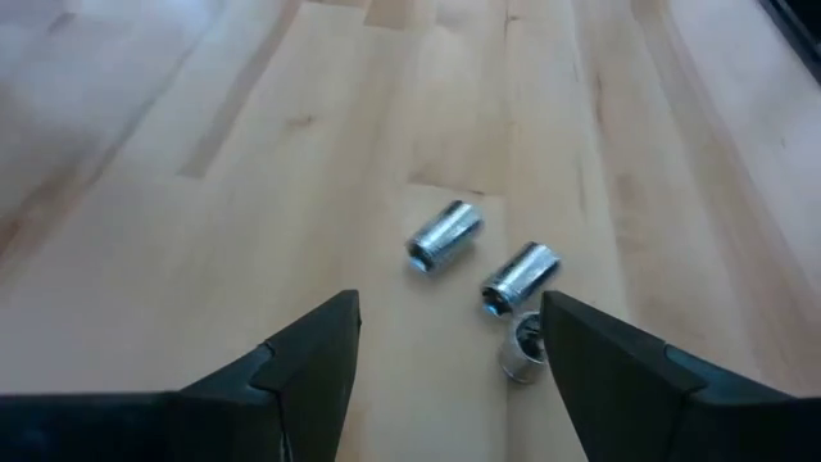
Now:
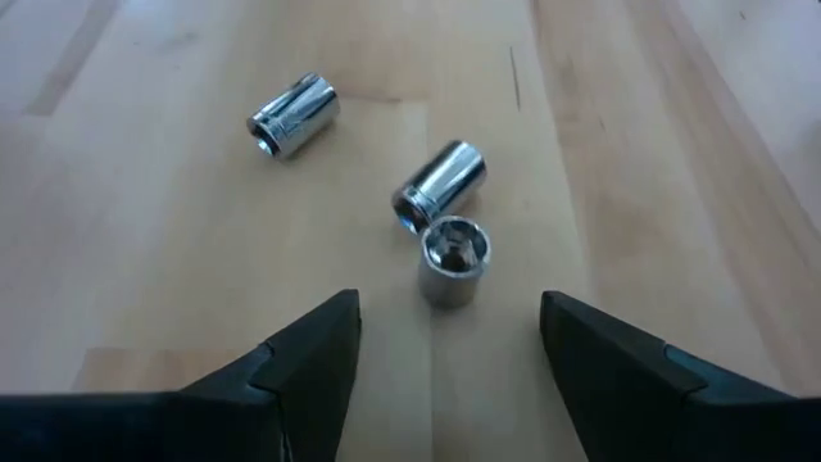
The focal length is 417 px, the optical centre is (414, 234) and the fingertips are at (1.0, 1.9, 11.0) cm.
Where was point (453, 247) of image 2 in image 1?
[530, 334]
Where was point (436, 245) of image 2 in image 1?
[520, 333]
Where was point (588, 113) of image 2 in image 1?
[643, 222]
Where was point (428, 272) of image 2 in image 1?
[509, 353]
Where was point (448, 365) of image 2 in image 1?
[519, 433]
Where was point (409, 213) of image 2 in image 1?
[493, 298]
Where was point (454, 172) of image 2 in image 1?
[534, 269]
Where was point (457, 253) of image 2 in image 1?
[532, 339]
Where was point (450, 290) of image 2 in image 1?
[525, 370]
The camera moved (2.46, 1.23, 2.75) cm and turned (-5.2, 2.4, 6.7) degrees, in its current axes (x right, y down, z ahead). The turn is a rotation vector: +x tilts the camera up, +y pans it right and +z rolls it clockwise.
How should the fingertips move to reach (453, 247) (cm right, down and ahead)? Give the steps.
Match in image 1: (530, 334)
Lens distortion: small
Without the rotation = (530, 334) rotated by (5.2, -2.4, -6.7) degrees = (518, 281)
Parallax in x = 518 − 453 = 65 px
Pixels from centre = 518 − 414 = 104 px
Depth = (focal length × move right − pixels from centre × move ahead) ÷ parallax = (417 × 2.46 − 104 × 2.75) ÷ 65 = (1025.82 − 286) ÷ 65 = 739.82 ÷ 65 = 11.4 cm
Right of the camera = (x − centre x) × depth ÷ focal length = (453 − 414) × 11.4 ÷ 417 = 1.1 cm
Down from the camera = (y − centre y) × depth ÷ focal length = (247 − 234) × 11.4 ÷ 417 = 0.4 cm
Offset = (right, down, depth) − fingertips = (1.1, 0.4, 11.4) − (1.0, 1.9, 11.0) = (0.1, -1.5, 0.4) cm
If I closed now, would that point be between the fingertips? maybe
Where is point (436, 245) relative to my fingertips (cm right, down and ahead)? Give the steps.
Match in image 1: (520, 333)
Lens distortion: small
Without the rotation = (520, 333) rotated by (5.2, -2.4, -6.7) degrees = (508, 281)
Parallax in x = 508 − 436 = 72 px
Pixels from centre = 508 − 414 = 94 px
Depth = (focal length × move right − pixels from centre × move ahead) ÷ parallax = (417 × 2.46 − 94 × 2.75) ÷ 72 = (1025.82 − 258.5) ÷ 72 = 767.32 ÷ 72 = 10.7 cm
Right of the camera = (x − centre x) × depth ÷ focal length = (436 − 414) × 10.7 ÷ 417 = 0.6 cm
Down from the camera = (y − centre y) × depth ÷ focal length = (245 − 234) × 10.7 ÷ 417 = 0.3 cm
Offset = (right, down, depth) − fingertips = (0.6, 0.3, 10.7) − (1.0, 1.9, 11.0) = (-0.4, -1.6, -0.3) cm
If I closed now, would that point be between the fingertips? maybe
